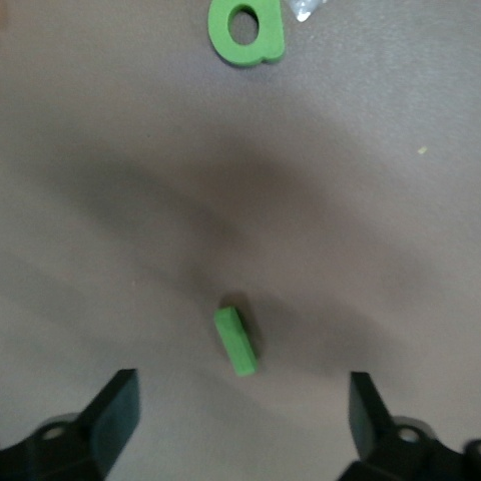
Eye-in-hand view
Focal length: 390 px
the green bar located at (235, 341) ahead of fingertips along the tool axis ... 5mm
